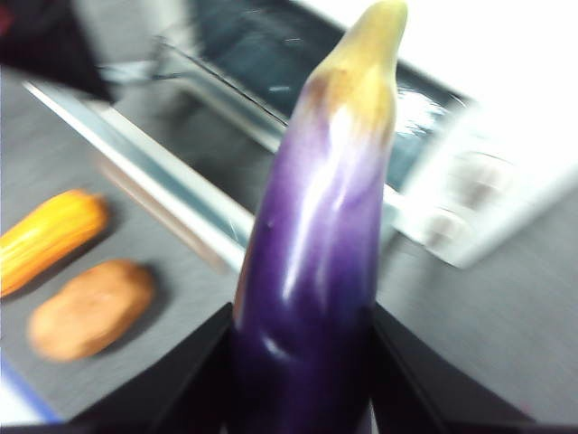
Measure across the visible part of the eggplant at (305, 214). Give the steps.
True size ≈ 2.8 cm
Edges: (259, 210), (379, 222)
Apparent size = √((379 − 259)² + (222 − 210)²) = 121 px
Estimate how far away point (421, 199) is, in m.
0.33
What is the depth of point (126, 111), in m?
0.45
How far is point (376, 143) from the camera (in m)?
0.10
